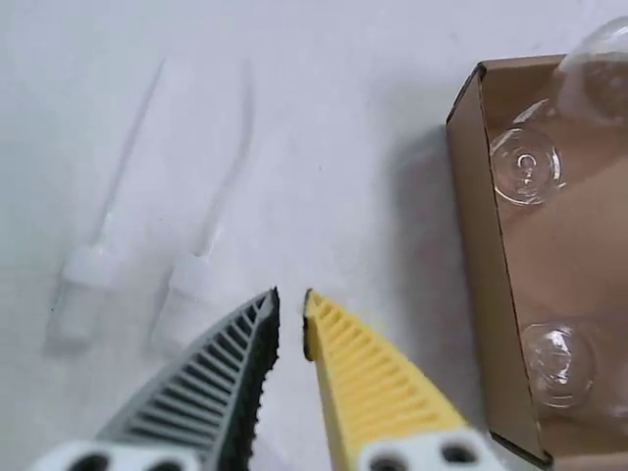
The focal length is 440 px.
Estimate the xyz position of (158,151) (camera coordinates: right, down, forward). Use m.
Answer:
(-0.080, -0.044, 0.229)

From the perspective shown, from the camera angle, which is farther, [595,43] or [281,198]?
[281,198]

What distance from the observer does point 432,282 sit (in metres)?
0.213

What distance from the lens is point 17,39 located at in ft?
0.805

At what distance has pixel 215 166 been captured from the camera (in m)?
0.228

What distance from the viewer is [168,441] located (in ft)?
0.255

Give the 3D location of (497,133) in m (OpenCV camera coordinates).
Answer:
(0.095, -0.053, 0.229)

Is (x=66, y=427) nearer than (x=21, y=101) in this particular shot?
Yes

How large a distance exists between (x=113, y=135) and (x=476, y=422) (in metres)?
0.224

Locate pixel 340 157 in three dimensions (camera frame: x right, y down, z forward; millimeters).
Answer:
(14, -41, 229)

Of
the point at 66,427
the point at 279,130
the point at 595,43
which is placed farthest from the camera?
the point at 279,130

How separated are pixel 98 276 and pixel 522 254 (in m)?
0.198

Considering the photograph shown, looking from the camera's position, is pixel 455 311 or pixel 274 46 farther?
pixel 274 46

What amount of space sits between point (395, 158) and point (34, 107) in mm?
192

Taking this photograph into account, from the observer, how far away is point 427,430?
0.273ft

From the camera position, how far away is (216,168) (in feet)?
0.746

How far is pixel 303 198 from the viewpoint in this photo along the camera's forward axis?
22.4 cm

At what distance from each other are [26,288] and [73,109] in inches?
3.76

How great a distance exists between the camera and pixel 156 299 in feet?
0.691

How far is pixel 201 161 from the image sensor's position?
0.228 meters

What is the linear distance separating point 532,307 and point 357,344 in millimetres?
136

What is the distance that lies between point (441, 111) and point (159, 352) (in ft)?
0.609

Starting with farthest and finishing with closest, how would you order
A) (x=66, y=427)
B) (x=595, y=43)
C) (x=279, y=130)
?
(x=279, y=130), (x=66, y=427), (x=595, y=43)
